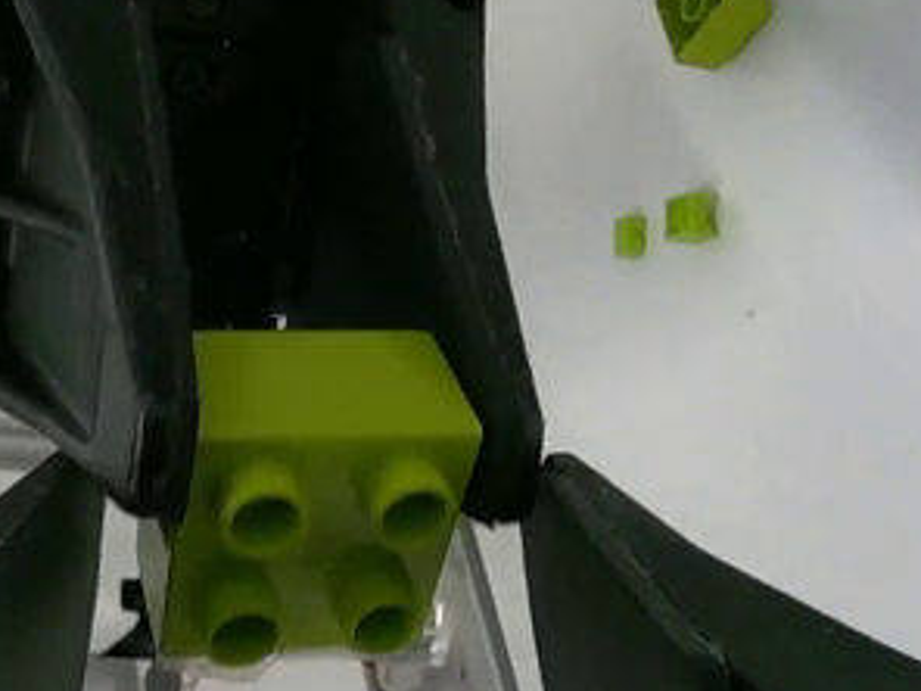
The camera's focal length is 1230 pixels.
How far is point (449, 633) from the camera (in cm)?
58.0
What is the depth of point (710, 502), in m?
0.428
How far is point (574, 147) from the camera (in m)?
0.538
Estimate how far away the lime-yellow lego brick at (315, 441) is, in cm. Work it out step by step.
Physical span ≈ 3.5 cm
Edges: (310, 648), (319, 330)
Span in the image = √((319 - 310)² + (648 - 330)²) = 318 px
Distance = focal length · physical span / span in the image = 1230 · 3.5 / 318 = 13.5 cm
